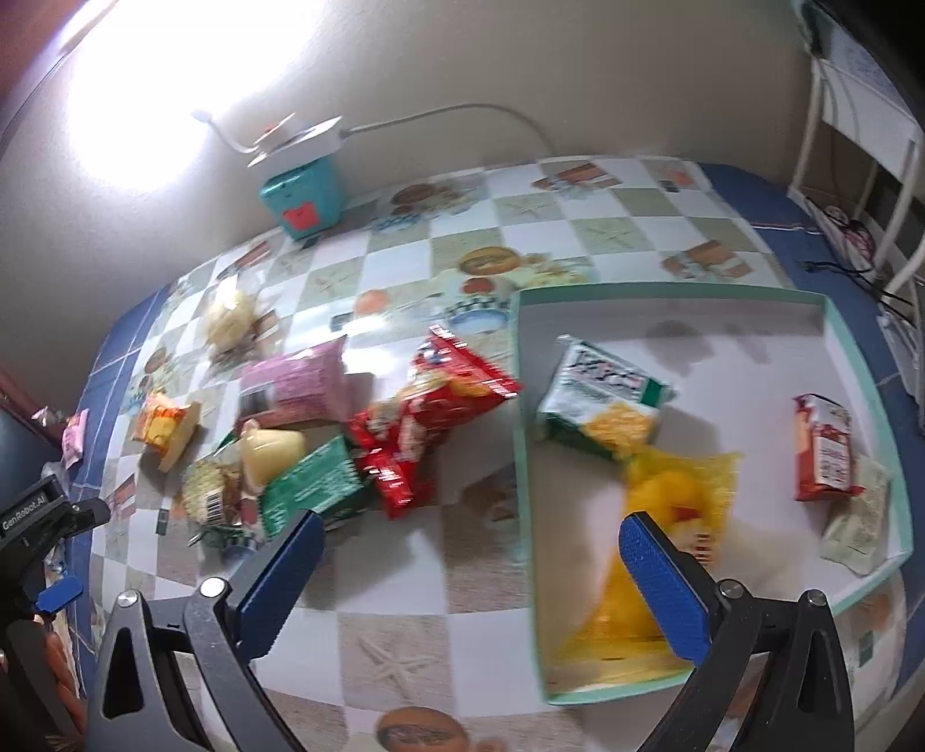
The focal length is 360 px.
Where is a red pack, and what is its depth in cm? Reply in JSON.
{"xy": [454, 384], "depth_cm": 17.4}
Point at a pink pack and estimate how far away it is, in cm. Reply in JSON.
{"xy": [296, 387], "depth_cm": 21.2}
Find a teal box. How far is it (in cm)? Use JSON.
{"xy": [303, 196], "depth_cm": 31.7}
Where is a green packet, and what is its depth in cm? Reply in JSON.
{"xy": [325, 484], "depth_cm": 18.3}
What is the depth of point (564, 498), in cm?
18.1
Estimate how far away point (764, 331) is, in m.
0.21
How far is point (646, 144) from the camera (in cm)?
34.2
